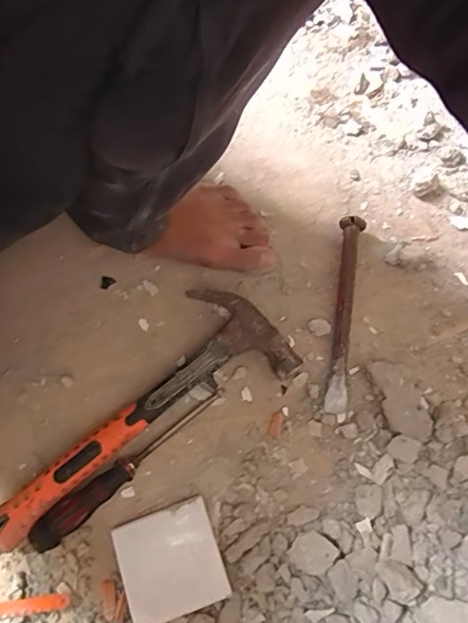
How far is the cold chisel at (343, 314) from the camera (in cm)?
50.0
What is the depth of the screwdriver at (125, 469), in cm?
45.7
